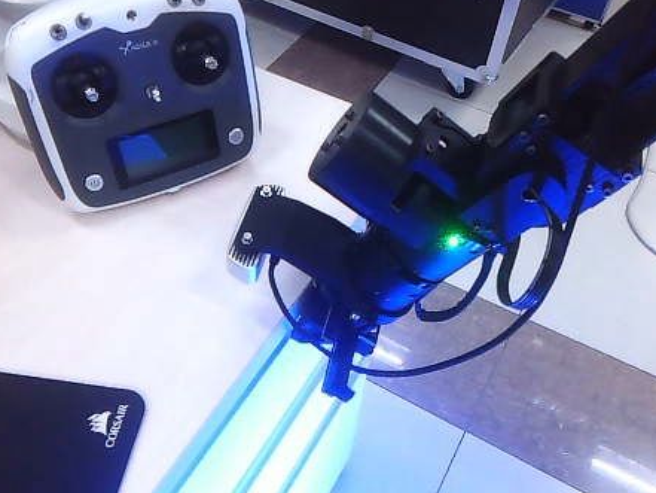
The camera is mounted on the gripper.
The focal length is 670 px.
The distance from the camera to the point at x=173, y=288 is 19.6 in.
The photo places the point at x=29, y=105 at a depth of 18.1 in.
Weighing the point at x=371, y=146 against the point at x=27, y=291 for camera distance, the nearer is the point at x=371, y=146.
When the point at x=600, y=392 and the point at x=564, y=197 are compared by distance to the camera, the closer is the point at x=564, y=197.
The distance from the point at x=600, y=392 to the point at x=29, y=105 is 47.8 in.
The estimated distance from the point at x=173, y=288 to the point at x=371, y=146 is 8.5 in.
